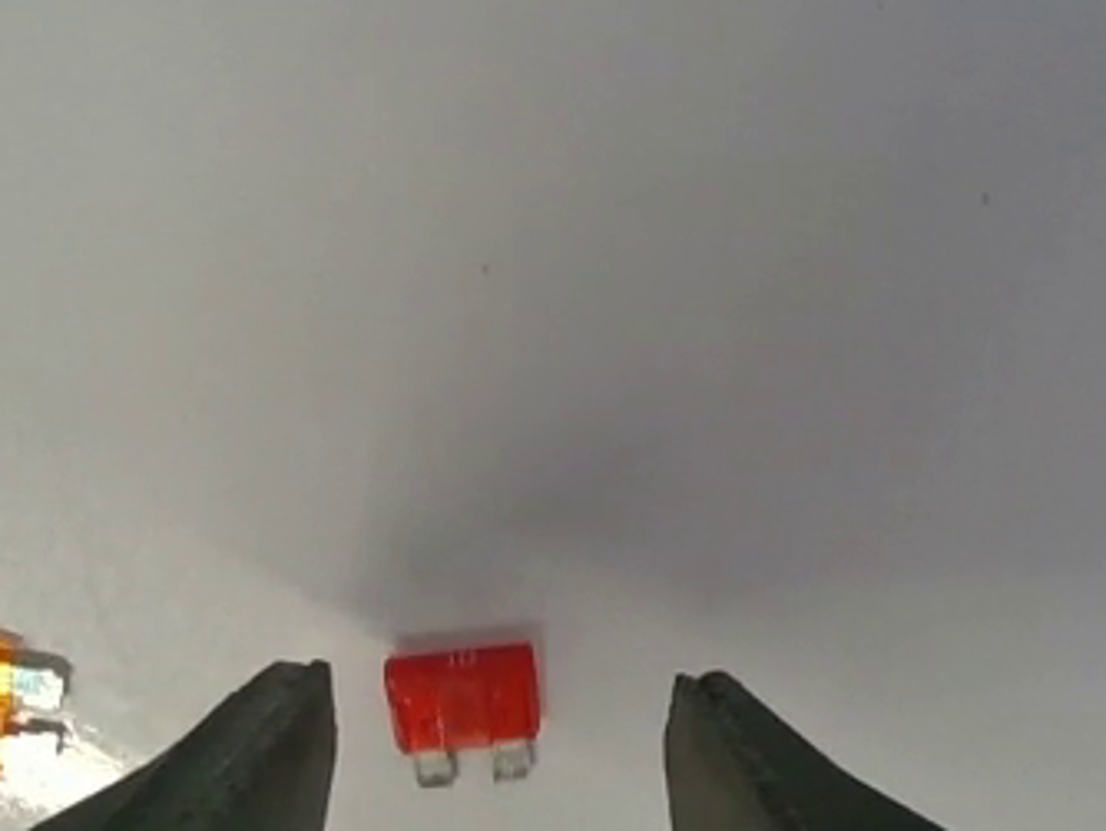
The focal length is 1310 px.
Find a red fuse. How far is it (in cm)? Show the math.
Position in the image: (458, 700)
Opposite edges: (395, 722), (537, 709)
Apparent size = √((537 - 395)² + (722 - 709)²) = 143 px
True size ≈ 1.8 cm
Depth = focal length × true size / apparent size = 1310 × 1.8 / 143 = 16.5 cm
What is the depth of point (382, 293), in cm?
14.9
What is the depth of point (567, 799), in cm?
17.4
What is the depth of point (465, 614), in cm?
16.4
